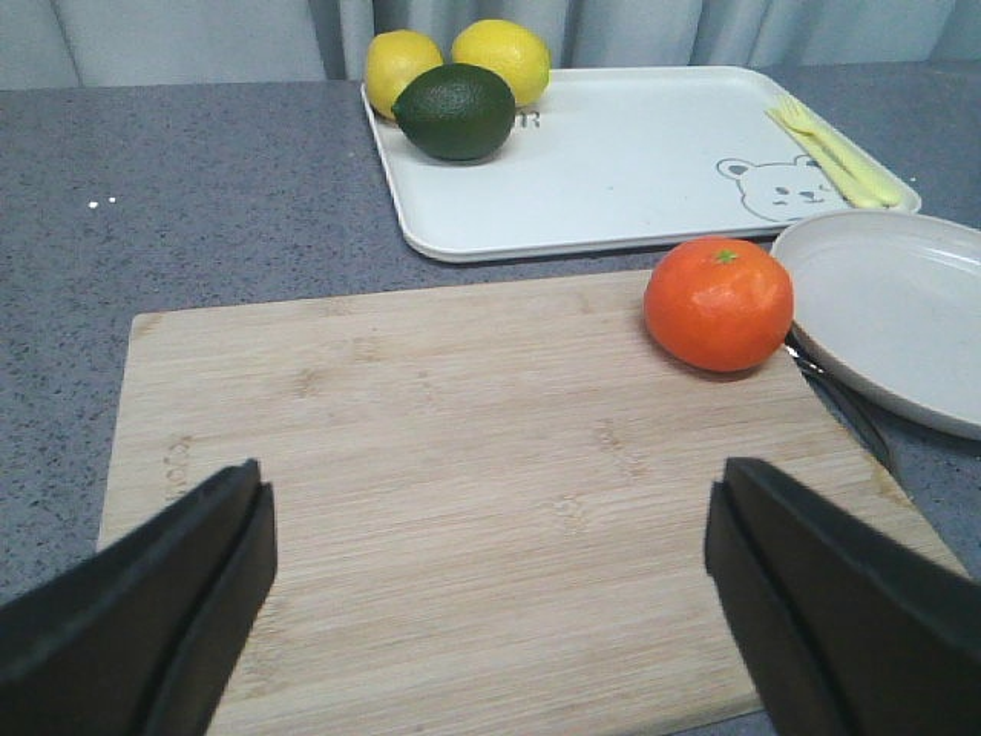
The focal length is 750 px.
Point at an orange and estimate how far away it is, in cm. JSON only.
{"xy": [721, 295], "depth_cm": 35.3}
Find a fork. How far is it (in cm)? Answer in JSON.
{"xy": [791, 111], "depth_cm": 65.4}
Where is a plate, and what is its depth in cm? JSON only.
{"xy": [659, 154], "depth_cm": 59.2}
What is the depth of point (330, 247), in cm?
45.9
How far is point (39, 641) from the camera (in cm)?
6.4
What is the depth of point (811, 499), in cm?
9.2
